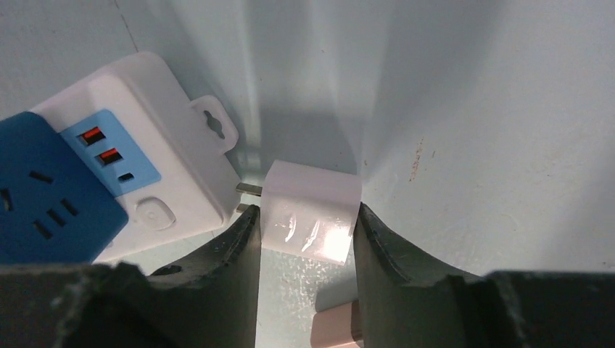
Measured from the camera, the closer of the surface at (381, 286) and the surface at (507, 57) is the surface at (381, 286).
Looking through the camera, the surface at (273, 32) is about 123mm away.
The direct distance between the surface at (381, 286) and the surface at (273, 32) works out to 101mm.
From the viewpoint of this photo, the surface at (68, 200) is 118mm away.
Between the surface at (200, 210) and the surface at (215, 15), the distance is 81mm.
Measured point to point, the surface at (540, 65) and the surface at (507, 57) are 13mm apart.
